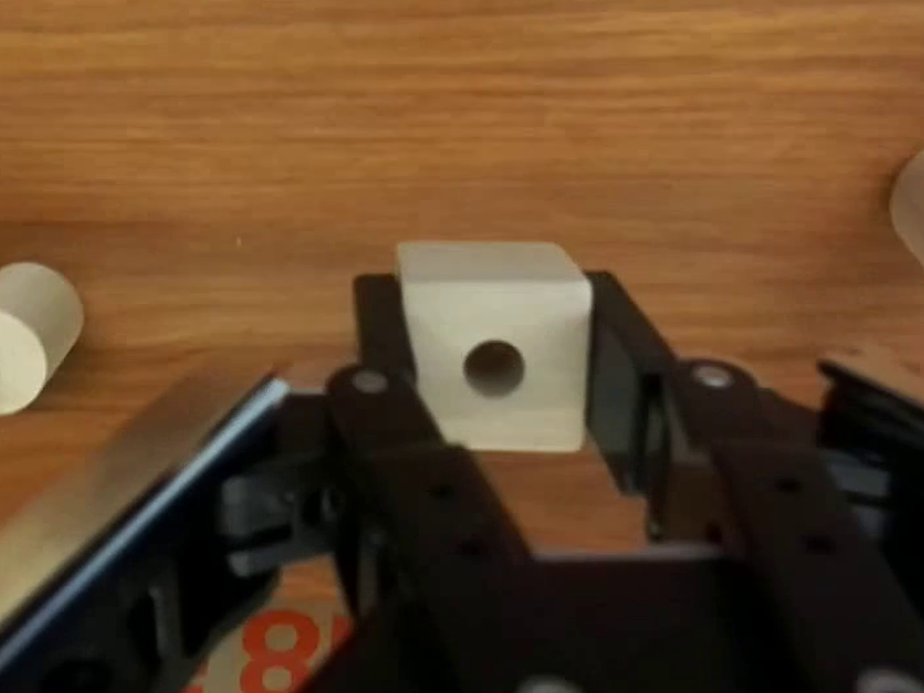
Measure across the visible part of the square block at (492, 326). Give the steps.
Real span ~ 3.8 cm
Edge pixels: (488, 451), (496, 242)
Span in the image = sqrt((496 - 488)**2 + (451 - 242)**2) = 209 px
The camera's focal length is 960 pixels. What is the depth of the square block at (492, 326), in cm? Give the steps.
Depth = focal length * real span / span in the image = 960 * 3.8 / 209 = 17.5 cm
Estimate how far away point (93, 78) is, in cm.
23.2
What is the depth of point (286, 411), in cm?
12.7
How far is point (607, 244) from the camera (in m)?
0.23
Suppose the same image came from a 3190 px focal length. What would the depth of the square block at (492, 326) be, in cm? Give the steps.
Depth = focal length * real span / span in the image = 3190 * 3.8 / 209 = 58.0 cm
